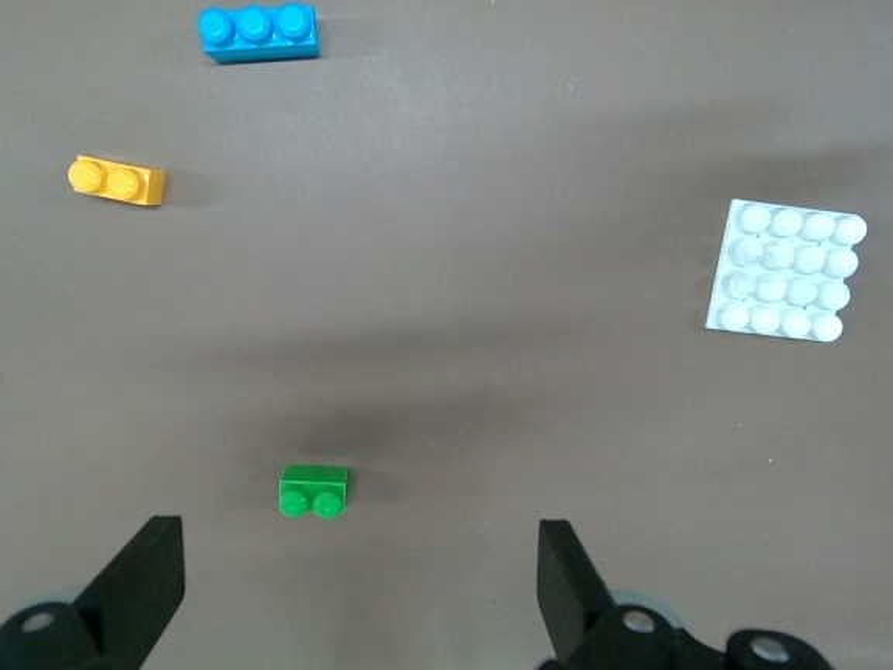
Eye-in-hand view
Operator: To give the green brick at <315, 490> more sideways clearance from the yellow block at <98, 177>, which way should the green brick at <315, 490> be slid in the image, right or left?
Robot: Right
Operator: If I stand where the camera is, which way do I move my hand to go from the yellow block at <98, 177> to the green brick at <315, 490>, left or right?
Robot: Right
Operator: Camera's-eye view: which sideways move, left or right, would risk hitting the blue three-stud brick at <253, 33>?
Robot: Left
